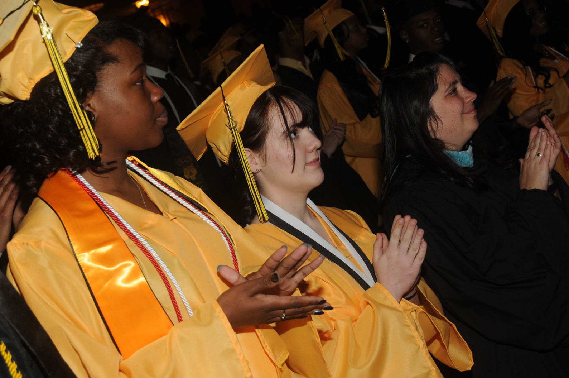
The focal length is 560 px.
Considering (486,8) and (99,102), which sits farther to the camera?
(486,8)

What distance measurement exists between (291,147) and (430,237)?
63 centimetres

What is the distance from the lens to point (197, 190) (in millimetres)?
1910

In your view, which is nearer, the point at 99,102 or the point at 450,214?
the point at 99,102

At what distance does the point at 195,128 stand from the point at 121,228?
65 centimetres

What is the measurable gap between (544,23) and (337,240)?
300cm

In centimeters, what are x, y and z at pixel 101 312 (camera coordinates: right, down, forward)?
(-44, 30, 134)

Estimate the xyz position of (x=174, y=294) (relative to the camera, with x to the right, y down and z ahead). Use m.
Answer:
(-0.29, 0.27, 1.45)

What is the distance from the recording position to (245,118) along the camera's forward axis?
2042mm

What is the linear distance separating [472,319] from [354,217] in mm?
640

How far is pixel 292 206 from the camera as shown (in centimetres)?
209

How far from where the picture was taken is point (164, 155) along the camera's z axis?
3373 millimetres

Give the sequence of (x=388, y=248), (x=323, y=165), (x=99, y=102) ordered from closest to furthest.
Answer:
(x=99, y=102), (x=388, y=248), (x=323, y=165)

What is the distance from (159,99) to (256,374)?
0.85 m

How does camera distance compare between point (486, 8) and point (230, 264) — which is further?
point (486, 8)

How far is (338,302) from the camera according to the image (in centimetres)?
183

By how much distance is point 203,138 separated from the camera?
2159 mm

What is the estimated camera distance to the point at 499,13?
169 inches

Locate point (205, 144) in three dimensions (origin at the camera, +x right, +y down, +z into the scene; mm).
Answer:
(-314, -177, 2201)

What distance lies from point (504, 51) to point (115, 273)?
378 centimetres

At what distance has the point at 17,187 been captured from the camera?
1835 mm

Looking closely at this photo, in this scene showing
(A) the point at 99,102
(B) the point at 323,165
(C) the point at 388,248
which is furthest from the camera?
(B) the point at 323,165

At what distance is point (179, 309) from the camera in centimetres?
144
